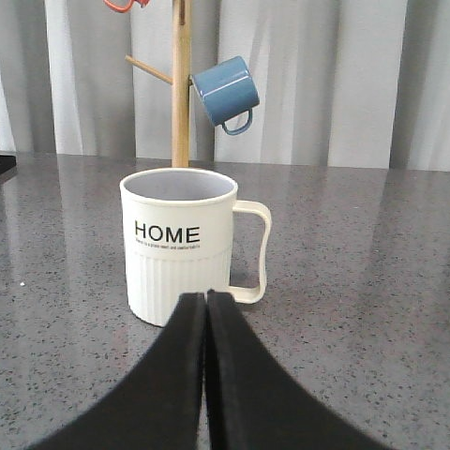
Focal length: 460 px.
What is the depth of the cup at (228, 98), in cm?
57.5
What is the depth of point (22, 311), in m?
0.345
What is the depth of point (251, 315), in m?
0.347
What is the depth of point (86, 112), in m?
0.764
